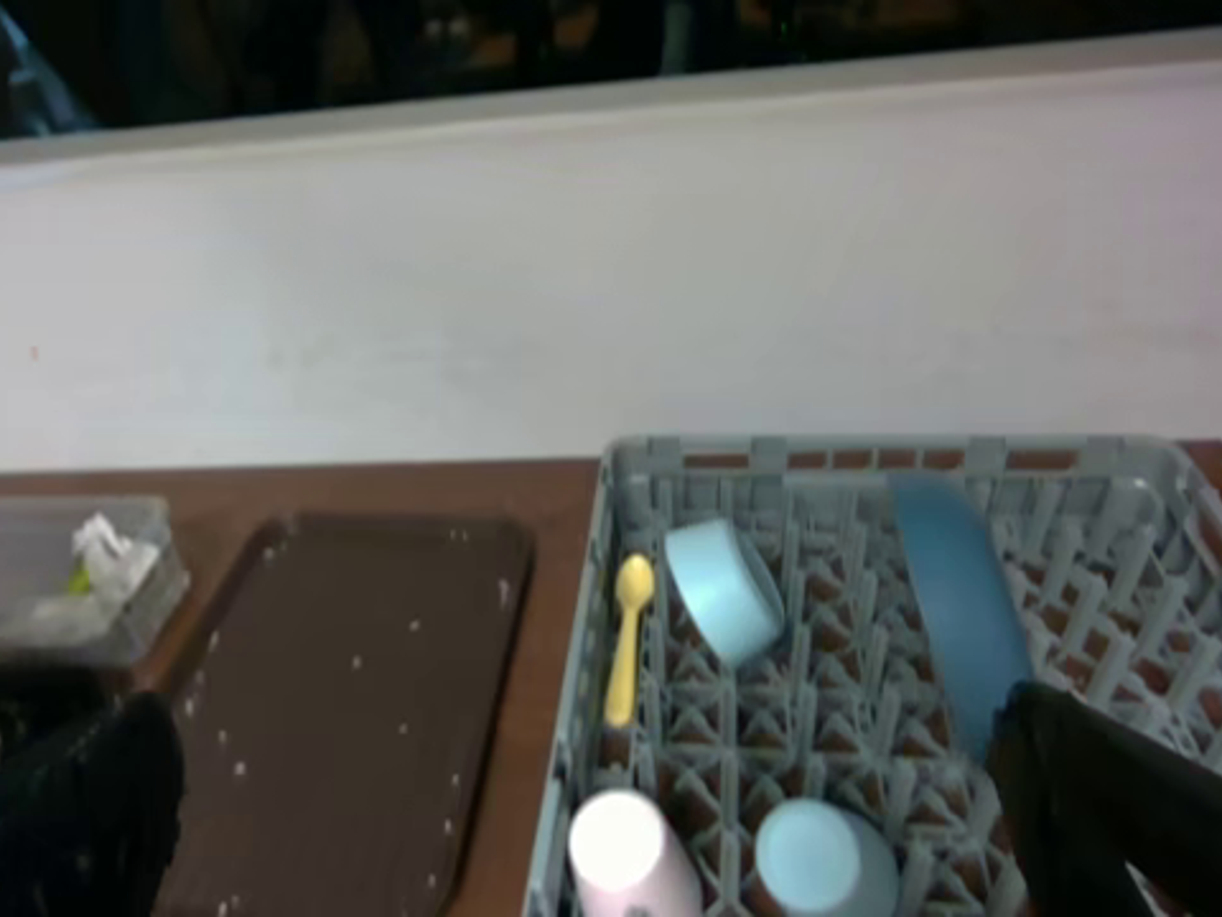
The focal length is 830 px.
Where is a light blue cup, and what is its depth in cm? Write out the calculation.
Location: (716, 564)
Opposite edges: (696, 526), (760, 654)
Apparent size = √((760 − 696)² + (654 − 526)²) = 143 px
Actual size ≈ 10.5 cm
Distance = focal length × actual size ÷ apparent size = 830 × 10.5 ÷ 143 = 60.9 cm
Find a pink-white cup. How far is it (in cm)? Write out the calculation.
Location: (625, 854)
Opposite edges: (568, 853), (683, 853)
Apparent size = 683 − 568 = 115 px
Actual size ≈ 6.7 cm
Distance = focal length × actual size ÷ apparent size = 830 × 6.7 ÷ 115 = 48.4 cm
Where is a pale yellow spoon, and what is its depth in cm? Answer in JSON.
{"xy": [637, 582], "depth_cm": 71.4}
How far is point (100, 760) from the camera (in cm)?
8.0
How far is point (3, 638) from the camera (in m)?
0.731
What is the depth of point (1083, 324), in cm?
75.8
